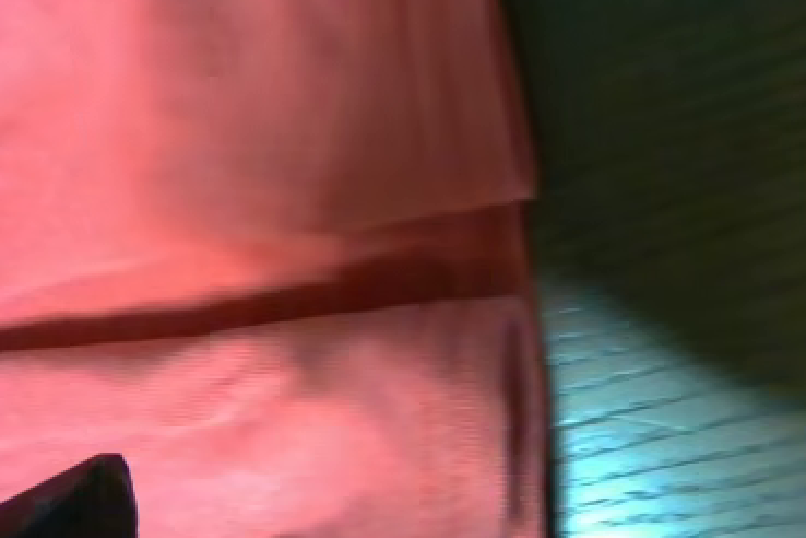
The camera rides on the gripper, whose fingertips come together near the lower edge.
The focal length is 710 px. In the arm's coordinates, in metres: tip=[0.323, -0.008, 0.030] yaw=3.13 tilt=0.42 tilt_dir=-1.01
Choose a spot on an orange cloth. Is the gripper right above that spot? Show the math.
Orange cloth: at (162, 180)
Going straight down, the gripper lands at: (530, 432)
Offset right in the picture ≈ -0.075 m
Offset up in the picture ≈ 0.046 m
Picture right, in the arm's axes = (cos(yaw), sin(yaw)) = (cos(3.13), sin(3.13)) = (-1.000, 0.012)
Picture up, in the arm's axes = (-sin(yaw), cos(yaw)) = (-0.012, -1.000)
Move = offset right * picture right + offset up * picture up = -0.075 * (-1.000, 0.012) + 0.046 * (-0.012, -1.000) = (0.074, -0.047) m
Goal = tip + move = (0.323, -0.008) + (0.074, -0.047) = (0.397, -0.055) m
Distance to move = sqrt(0.074^2 + (-0.047)^2) = 0.088 m
Lined up (within 0.02 m)? 0.088 >= 0.02, so no
